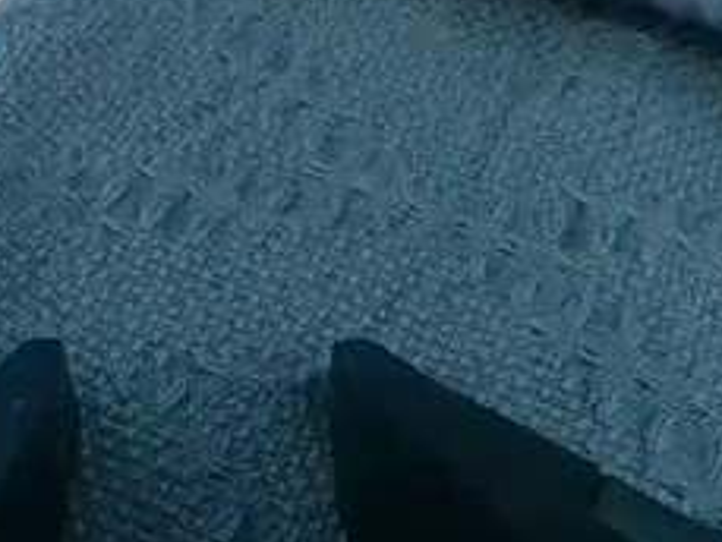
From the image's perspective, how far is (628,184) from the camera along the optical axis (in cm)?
12.9

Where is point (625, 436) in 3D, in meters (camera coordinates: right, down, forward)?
(0.026, 0.017, 0.116)

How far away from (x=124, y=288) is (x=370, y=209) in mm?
30

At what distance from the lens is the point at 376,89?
0.426 ft

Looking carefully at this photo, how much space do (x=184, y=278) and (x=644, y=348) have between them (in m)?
0.050

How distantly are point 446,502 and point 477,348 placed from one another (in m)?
0.038

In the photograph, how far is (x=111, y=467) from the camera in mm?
103

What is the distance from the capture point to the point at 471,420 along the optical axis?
0.295 ft

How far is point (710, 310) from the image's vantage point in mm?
124

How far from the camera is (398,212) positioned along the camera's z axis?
12.3cm

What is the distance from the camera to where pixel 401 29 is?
0.134 metres

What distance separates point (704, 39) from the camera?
140 millimetres

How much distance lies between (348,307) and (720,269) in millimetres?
42

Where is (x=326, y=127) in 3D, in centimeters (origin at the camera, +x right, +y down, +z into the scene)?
(-0.5, -1.8, 12.7)

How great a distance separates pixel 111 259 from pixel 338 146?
31mm

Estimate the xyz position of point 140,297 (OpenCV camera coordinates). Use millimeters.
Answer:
(-25, 3, 112)

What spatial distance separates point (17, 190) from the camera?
115mm

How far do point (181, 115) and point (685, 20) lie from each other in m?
0.065
